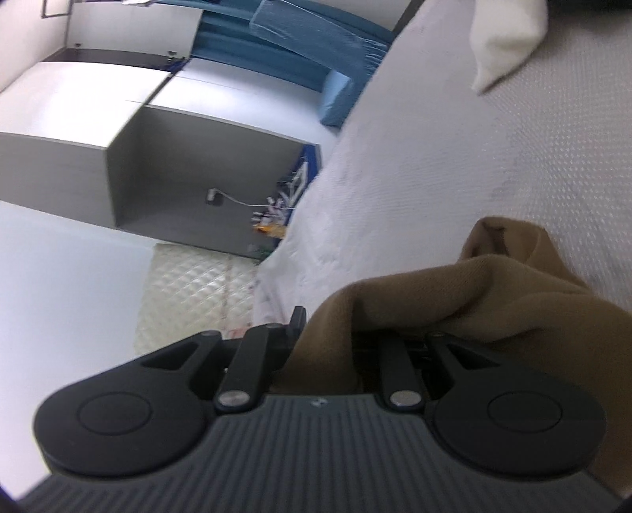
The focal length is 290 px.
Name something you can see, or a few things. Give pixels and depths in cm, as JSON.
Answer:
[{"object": "white cloth", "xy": [506, 40], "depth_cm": 18.1}, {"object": "sheet", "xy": [435, 158], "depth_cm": 32.6}, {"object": "white wardrobe", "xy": [99, 118], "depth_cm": 92.4}]

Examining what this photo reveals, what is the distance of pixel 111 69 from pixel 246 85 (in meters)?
0.89

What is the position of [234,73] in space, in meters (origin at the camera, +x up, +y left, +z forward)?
(1.146, 0.576, 1.646)

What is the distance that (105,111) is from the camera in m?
0.96

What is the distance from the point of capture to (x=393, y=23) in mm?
1569

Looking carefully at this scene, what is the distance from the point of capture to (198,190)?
1.54m

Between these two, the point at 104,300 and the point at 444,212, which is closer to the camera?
the point at 444,212

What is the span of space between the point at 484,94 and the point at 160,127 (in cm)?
140.2

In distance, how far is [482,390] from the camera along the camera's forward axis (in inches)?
2.12

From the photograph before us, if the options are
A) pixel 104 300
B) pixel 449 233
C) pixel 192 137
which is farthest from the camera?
pixel 192 137

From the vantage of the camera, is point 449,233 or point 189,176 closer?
point 449,233

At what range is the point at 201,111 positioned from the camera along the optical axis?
1.23 metres

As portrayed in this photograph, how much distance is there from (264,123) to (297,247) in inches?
33.99

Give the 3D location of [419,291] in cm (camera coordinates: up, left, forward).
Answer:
(-1.5, -3.2, 9.1)

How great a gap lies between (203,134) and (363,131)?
1037 millimetres

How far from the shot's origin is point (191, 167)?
4.681ft

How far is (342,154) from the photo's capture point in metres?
0.63

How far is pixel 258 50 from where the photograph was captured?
1680 mm
